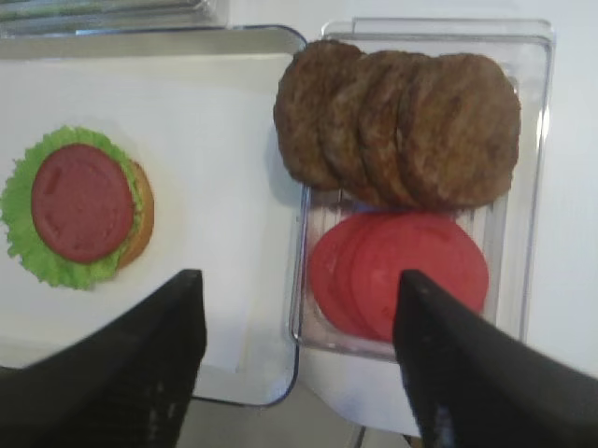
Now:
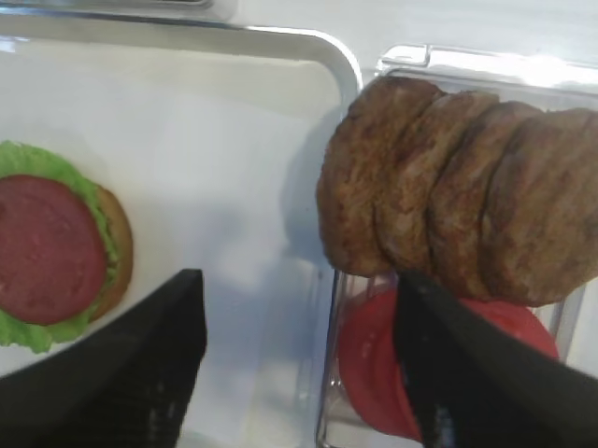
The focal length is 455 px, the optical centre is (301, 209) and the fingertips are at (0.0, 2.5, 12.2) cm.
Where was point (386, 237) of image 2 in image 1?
[328, 150]
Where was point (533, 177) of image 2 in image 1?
[425, 94]
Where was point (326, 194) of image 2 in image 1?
[279, 113]
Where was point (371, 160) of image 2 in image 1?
[310, 90]
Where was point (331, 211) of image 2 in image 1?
[283, 125]
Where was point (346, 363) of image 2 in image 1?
[315, 278]
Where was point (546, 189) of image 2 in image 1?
[439, 106]
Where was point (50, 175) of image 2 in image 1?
[94, 144]
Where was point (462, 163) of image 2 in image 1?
[376, 91]
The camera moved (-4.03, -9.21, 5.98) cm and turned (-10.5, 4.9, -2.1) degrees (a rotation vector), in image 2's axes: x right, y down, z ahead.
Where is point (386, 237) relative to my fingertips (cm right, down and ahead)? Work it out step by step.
In image 1: (328, 150)
Lens distortion: small
Without the rotation = (328, 150) rotated by (10.5, -4.9, 2.1) degrees = (293, 63)
Disparity in y = 63 − 237 = -174 px
Pixels from centre = 63 − 209 = -146 px
Depth = (focal length × move down − pixels from centre × move ahead) / disparity = (455 × (-9.21) − (-146) × 5.98) / (-174) = (-4190.55 − (-873.08)) / (-174) = -3317.47 / (-174) = 19.1 cm
Right of the camera = (x − centre x) × depth / focal length = (386 − 301) × 19.1 / 455 = 3.6 cm
Down from the camera = (y − centre y) × depth / focal length = (237 − 209) × 19.1 / 455 = 1.2 cm
Offset = (right, down, depth) − fingertips = (3.6, 1.2, 19.1) − (0.0, 2.5, 12.2) = (3.6, -1.3, 6.9) cm
Between the fingers? no
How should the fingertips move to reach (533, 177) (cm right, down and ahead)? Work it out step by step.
In image 1: (425, 94)
Lens distortion: small
Without the rotation = (425, 94) rotated by (10.5, -4.9, 2.1) degrees = (396, 8)
Disparity in y = 8 − 177 = -169 px
Pixels from centre = 8 − 209 = -201 px
Depth = (focal length × move down − pixels from centre × move ahead) / disparity = (455 × (-9.21) − (-201) × 5.98) / (-169) = (-4190.55 − (-1201.98)) / (-169) = -2988.57 / (-169) = 17.7 cm
Right of the camera = (x − centre x) × depth / focal length = (533 − 301) × 17.7 / 455 = 9.0 cm
Down from the camera = (y − centre y) × depth / focal length = (177 − 209) × 17.7 / 455 = -1.2 cm
Offset = (right, down, depth) − fingertips = (9.0, -1.2, 17.7) − (0.0, 2.5, 12.2) = (9.0, -3.7, 5.5) cm
Between the fingers? no
